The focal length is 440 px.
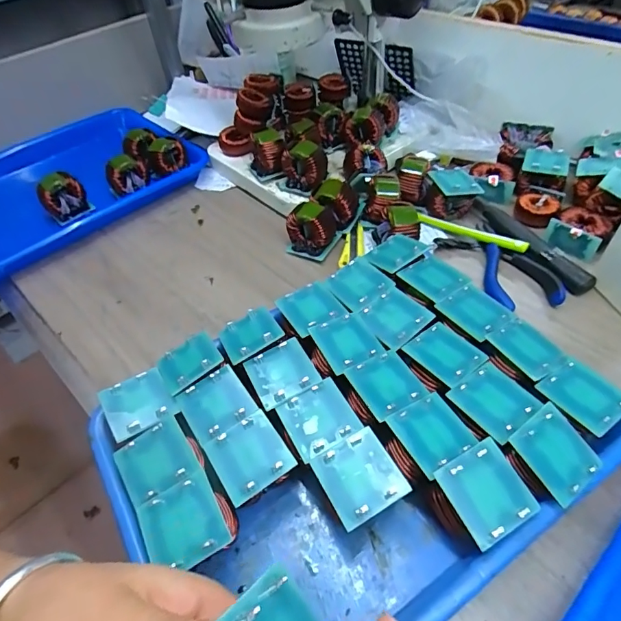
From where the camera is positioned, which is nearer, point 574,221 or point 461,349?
point 461,349

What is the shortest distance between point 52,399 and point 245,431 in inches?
48.15

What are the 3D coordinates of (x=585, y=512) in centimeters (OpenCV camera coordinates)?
(18.2, 13.4, 29.1)

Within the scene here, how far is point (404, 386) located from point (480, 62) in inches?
17.60

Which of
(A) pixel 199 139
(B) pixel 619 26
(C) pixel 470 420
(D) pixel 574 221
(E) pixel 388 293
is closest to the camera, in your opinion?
(C) pixel 470 420

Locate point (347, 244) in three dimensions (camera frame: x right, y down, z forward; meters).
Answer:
(0.040, -0.071, 0.474)

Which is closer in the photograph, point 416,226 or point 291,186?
point 416,226

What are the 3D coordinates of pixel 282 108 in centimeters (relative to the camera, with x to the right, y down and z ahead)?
(-3.7, -27.0, 58.7)

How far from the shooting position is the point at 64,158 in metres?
0.664

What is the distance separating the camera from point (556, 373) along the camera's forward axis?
307 millimetres

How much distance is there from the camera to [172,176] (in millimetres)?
549

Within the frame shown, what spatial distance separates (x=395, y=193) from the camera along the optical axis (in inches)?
18.64

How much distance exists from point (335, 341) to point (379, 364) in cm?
3.8

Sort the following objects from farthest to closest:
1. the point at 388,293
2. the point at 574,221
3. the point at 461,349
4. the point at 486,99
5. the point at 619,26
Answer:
1. the point at 619,26
2. the point at 486,99
3. the point at 574,221
4. the point at 388,293
5. the point at 461,349

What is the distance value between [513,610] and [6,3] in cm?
144.4

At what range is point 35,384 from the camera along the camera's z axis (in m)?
1.303

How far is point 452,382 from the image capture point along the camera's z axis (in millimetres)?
306

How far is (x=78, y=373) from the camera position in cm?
39.5

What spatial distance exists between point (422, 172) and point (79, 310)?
1.289 feet

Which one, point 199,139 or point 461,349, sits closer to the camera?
point 461,349

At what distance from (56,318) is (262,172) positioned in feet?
0.901

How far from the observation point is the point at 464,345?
0.329m

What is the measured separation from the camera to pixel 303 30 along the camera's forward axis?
43.2 centimetres
